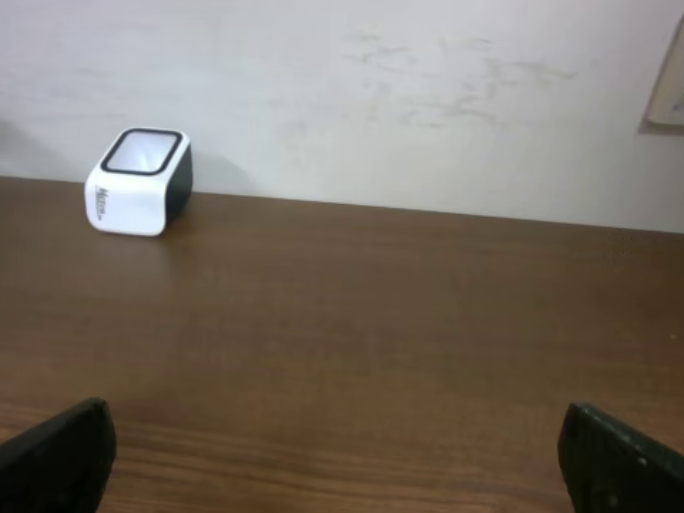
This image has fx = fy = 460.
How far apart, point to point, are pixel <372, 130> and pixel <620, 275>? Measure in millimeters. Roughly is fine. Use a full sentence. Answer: A string stretched from pixel <372, 130> to pixel <620, 275> would measure 334 mm.
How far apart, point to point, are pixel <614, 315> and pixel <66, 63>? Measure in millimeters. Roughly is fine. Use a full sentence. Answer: A string stretched from pixel <614, 315> to pixel <66, 63> would measure 686 mm.
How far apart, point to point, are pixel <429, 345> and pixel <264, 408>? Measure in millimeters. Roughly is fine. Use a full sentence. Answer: A string stretched from pixel <429, 345> to pixel <264, 408> would measure 147 mm.
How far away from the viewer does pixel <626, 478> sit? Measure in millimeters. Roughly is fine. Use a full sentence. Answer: The distance from the camera to pixel <626, 478> is 75 mm.
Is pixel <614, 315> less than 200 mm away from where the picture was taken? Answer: No
